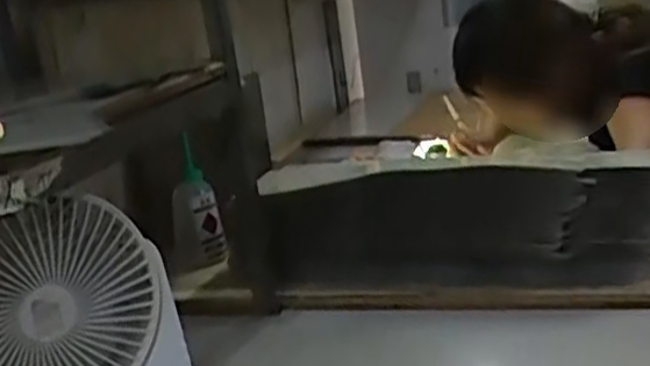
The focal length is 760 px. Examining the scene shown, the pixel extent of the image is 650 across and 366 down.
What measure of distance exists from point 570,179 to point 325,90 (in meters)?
1.064

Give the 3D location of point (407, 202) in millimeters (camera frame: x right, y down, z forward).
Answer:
(85, 20, 777)

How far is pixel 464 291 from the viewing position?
2.454 feet

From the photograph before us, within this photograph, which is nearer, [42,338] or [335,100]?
[42,338]

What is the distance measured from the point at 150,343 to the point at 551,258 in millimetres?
388

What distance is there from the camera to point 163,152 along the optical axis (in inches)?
35.39

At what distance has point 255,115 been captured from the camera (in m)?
1.395

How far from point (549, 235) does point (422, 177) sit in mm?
137

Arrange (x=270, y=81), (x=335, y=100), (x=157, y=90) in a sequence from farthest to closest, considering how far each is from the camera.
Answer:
1. (x=335, y=100)
2. (x=270, y=81)
3. (x=157, y=90)

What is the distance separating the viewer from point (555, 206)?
714 millimetres

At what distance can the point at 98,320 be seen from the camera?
21.00 inches

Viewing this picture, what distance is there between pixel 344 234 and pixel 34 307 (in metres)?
0.389

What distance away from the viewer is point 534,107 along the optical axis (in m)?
1.051

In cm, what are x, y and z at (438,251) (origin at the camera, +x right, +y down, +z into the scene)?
(11.8, 7.1, 78.4)

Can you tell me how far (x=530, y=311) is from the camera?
2.256ft

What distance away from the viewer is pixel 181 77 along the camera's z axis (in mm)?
587

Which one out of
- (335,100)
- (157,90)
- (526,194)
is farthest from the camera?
(335,100)

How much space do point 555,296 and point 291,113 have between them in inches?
37.27

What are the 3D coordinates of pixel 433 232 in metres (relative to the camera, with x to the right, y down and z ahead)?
(0.110, 0.051, 0.770)

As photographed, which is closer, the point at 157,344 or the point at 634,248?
the point at 157,344

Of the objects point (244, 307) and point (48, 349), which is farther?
point (244, 307)

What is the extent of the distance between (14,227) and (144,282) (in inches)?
4.47

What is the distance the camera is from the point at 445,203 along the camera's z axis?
0.752 metres
